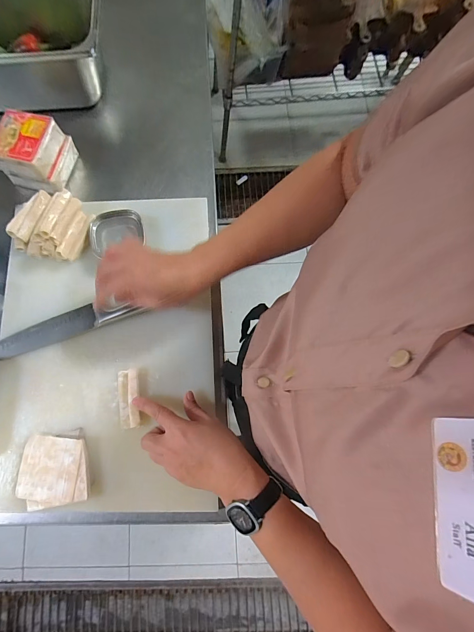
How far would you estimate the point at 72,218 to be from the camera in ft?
1.485

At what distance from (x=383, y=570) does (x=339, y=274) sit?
0.567ft

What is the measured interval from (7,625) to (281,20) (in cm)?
257.4

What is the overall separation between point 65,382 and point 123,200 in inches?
11.80

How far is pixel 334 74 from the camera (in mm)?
1562

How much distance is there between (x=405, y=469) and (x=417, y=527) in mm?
28

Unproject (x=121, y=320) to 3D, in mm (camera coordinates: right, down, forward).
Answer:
(-168, 10, 420)

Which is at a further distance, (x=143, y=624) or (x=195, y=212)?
(x=143, y=624)

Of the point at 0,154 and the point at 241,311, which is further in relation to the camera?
the point at 241,311

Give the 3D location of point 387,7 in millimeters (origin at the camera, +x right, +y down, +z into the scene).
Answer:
(526, -1119, 1445)

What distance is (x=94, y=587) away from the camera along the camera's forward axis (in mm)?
963

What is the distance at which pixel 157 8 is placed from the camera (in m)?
0.666

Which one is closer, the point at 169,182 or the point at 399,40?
the point at 169,182

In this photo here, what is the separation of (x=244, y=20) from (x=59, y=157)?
109.6cm

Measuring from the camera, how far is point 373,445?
0.185 metres

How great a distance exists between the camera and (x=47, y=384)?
384 millimetres

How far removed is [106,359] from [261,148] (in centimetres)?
162.3

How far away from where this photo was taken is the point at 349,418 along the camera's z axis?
0.649 ft

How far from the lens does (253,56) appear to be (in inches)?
53.97

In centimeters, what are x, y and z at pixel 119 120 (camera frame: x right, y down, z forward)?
(-22.0, -34.3, 58.4)

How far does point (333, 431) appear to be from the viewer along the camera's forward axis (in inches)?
7.89

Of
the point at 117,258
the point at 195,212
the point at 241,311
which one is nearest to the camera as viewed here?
the point at 117,258

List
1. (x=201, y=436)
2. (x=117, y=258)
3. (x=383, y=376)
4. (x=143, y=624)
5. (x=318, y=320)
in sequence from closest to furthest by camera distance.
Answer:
(x=383, y=376)
(x=318, y=320)
(x=201, y=436)
(x=117, y=258)
(x=143, y=624)
